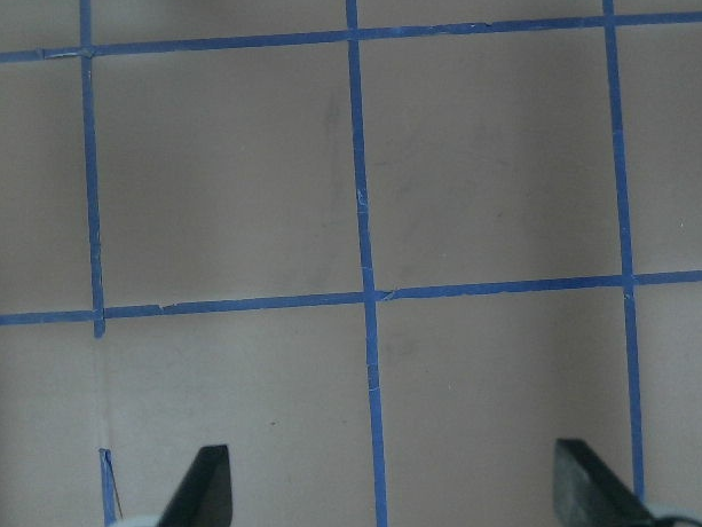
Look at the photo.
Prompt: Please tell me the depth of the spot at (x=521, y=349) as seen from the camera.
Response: The spot at (x=521, y=349) sits about 48.8 centimetres away.

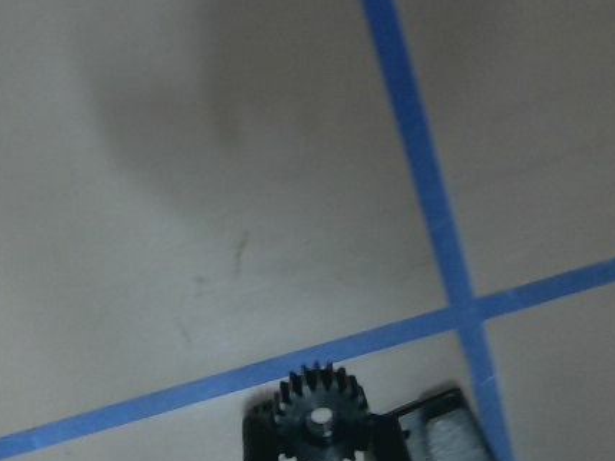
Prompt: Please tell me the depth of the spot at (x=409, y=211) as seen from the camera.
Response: The spot at (x=409, y=211) sits about 23.3 centimetres away.

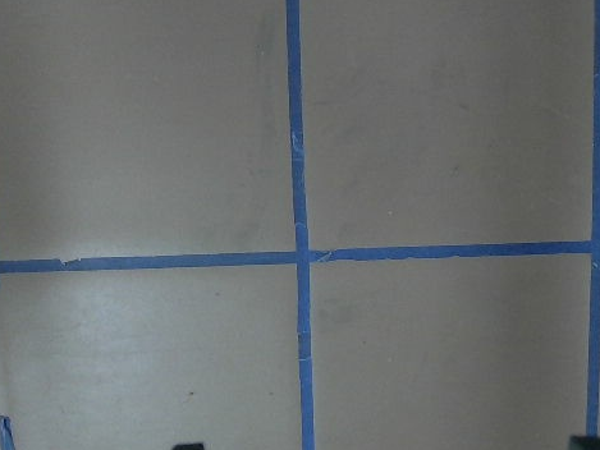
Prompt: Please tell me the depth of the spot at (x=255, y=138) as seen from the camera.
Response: The spot at (x=255, y=138) sits about 46.9 centimetres away.

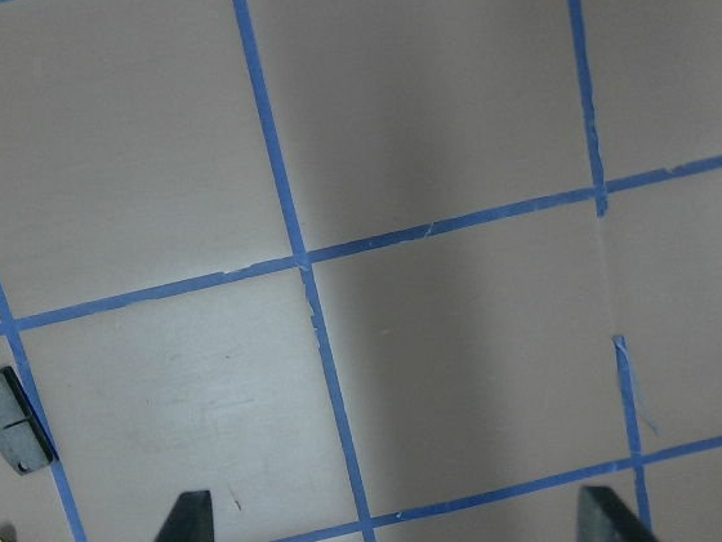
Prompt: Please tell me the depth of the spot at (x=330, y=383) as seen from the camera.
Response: The spot at (x=330, y=383) sits about 49.1 centimetres away.

